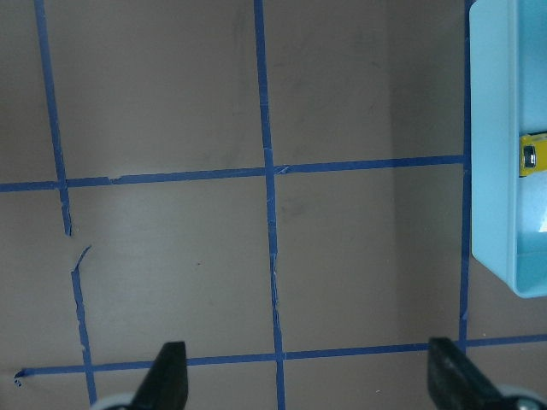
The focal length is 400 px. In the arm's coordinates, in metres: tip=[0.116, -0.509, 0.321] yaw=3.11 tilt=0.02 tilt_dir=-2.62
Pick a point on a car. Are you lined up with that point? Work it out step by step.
Car: at (532, 149)
Going straight down, the gripper lands at: (280, 226)
Offset right in the picture ≈ 0.280 m
Offset up in the picture ≈ 0.085 m
Picture right, in the arm's axes = (cos(yaw), sin(yaw)) = (cos(3.11), sin(3.11)) = (-1.000, 0.032)
Picture up, in the arm's axes = (-sin(yaw), cos(yaw)) = (-0.032, -1.000)
Move = offset right × picture right + offset up × picture up = 0.280 × (-1.000, 0.032) + 0.085 × (-0.032, -1.000) = (-0.283, -0.076) m
Goal = tip + move = (0.116, -0.509) + (-0.283, -0.076) = (-0.167, -0.585) m
Distance to move = √((-0.283)² + (-0.076)²) = 0.293 m
Lined up (within 0.02 m)? 0.293 ≥ 0.02, so no
